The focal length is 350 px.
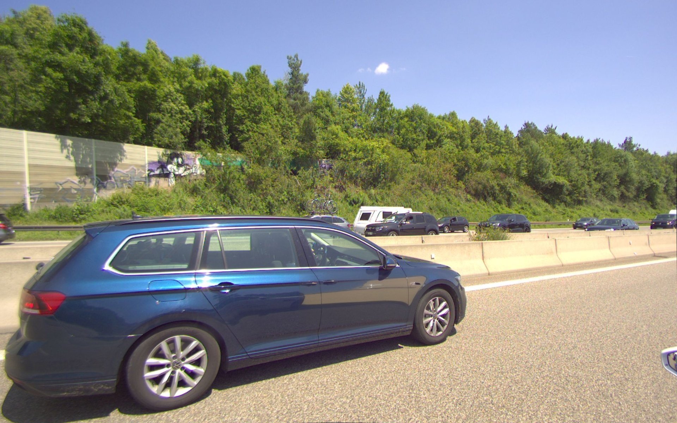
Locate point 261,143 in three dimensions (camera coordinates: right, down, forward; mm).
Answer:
(-7644, -6493, 33419)

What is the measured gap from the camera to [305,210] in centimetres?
3355

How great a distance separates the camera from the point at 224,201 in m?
31.0

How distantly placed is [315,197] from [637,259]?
28.1 metres

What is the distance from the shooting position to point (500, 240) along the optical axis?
9422 mm

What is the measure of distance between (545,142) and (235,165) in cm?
6116

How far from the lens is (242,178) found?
114ft

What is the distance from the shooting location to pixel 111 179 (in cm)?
2745

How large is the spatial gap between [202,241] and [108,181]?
29.7 metres

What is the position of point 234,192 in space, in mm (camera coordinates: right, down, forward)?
(-9790, -1895, 31922)

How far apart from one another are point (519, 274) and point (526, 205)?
52.7 m

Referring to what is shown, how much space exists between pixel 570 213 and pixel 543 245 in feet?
187

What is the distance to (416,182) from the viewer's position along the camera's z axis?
142ft

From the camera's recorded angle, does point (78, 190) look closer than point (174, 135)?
Yes

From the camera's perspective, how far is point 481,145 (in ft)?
206

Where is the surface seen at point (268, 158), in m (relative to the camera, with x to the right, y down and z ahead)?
(-7.23, -5.34, 34.43)

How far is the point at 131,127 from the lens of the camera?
29862 millimetres

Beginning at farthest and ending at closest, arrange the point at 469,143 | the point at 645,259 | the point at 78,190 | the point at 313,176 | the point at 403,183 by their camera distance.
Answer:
the point at 469,143, the point at 403,183, the point at 313,176, the point at 78,190, the point at 645,259

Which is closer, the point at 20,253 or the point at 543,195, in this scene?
the point at 20,253

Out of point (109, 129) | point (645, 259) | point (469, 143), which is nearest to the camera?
point (645, 259)

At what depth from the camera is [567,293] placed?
6.63 meters

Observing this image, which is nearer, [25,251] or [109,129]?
[25,251]

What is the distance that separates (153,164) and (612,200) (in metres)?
88.6
